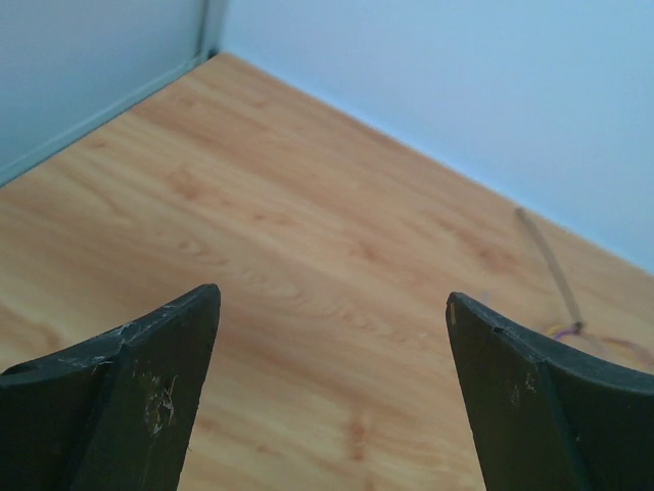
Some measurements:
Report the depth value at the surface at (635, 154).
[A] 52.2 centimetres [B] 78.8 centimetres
[A] 52.2 centimetres
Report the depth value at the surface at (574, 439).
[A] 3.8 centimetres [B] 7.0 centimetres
[B] 7.0 centimetres
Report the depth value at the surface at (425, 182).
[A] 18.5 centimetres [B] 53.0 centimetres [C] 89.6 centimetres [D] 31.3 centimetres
[B] 53.0 centimetres
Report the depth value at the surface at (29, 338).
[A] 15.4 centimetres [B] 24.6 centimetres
[B] 24.6 centimetres
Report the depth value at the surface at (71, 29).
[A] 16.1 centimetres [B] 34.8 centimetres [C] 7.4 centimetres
[B] 34.8 centimetres
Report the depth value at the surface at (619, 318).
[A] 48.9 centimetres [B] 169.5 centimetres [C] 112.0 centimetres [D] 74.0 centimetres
[A] 48.9 centimetres
